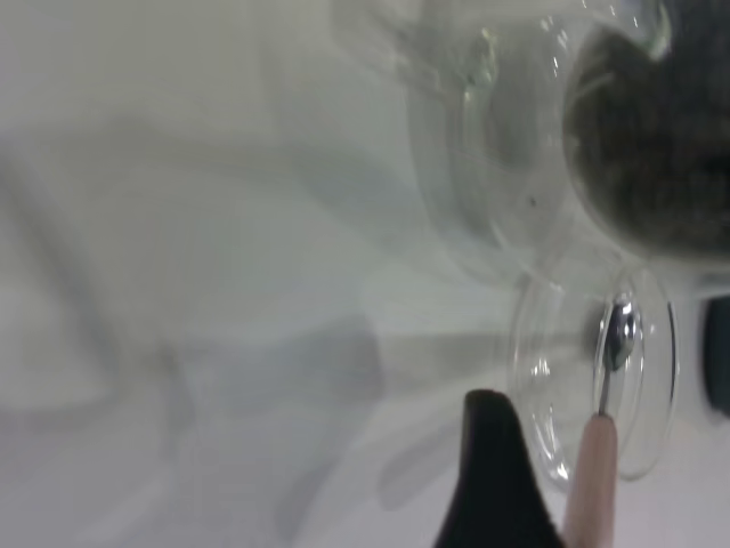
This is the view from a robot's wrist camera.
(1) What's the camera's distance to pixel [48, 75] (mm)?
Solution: Roughly 120mm.
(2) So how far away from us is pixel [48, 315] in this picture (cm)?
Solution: Roughly 12.1cm.
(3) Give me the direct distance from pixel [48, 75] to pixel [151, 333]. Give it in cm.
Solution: Roughly 4.9cm.
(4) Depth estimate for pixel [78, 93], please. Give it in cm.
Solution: Roughly 12.4cm.
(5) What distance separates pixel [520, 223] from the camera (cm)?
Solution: Roughly 22.4cm.
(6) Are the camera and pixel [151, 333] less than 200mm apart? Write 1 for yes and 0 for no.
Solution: 1
